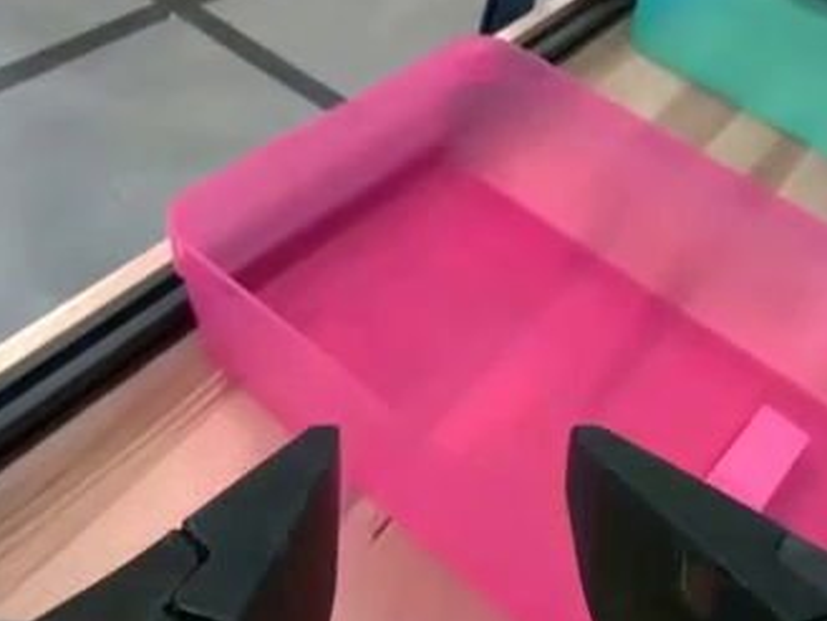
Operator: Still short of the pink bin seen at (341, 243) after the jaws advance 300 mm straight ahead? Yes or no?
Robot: no
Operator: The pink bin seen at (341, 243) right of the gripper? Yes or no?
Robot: no
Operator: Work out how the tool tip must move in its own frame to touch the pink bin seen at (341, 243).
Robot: 34 mm left, 33 mm down, 252 mm forward
